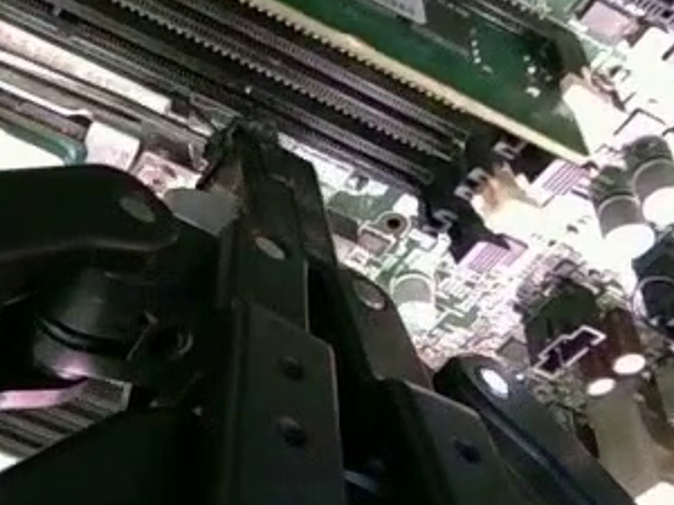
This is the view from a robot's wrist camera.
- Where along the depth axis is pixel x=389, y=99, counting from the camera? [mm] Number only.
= 151
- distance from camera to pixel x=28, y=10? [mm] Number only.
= 141
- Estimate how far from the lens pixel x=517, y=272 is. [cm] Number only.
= 18.5
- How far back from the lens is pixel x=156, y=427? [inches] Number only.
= 3.4
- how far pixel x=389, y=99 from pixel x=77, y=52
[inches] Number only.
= 2.1
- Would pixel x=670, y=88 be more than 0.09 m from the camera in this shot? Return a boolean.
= True
